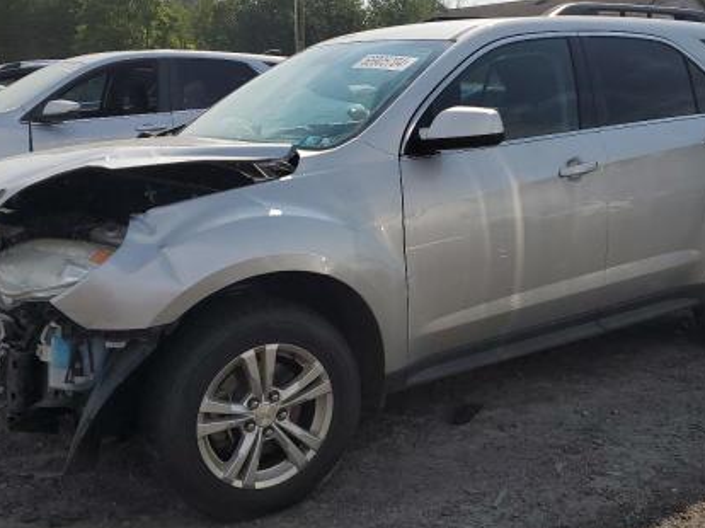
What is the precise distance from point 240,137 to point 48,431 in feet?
4.98

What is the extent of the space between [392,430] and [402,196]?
3.93 ft

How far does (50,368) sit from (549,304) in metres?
2.17

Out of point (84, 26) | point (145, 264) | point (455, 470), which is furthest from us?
point (84, 26)

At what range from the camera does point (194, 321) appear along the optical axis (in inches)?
121

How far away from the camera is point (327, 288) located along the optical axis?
336 cm

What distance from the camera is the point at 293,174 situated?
3.31 m

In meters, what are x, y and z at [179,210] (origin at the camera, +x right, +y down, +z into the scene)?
(-0.60, -0.19, 3.06)

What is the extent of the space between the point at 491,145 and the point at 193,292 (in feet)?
4.96

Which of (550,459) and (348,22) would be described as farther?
(348,22)

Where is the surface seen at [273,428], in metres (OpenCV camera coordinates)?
(-0.29, 0.60, 3.17)

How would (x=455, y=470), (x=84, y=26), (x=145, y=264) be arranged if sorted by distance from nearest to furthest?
(x=145, y=264), (x=455, y=470), (x=84, y=26)

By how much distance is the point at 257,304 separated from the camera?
3.16m

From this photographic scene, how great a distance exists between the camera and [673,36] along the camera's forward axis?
4655 mm

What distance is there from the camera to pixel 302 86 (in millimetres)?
4164

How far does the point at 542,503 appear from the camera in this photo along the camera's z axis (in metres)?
3.29

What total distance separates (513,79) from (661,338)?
2231 millimetres

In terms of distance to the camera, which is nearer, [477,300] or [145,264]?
[145,264]

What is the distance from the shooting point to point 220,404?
304 cm

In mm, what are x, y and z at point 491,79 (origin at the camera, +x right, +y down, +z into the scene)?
(628, -836, 3873)

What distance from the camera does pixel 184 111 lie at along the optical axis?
780 centimetres

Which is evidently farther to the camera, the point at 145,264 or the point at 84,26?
the point at 84,26

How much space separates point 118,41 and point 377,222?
58.2 m
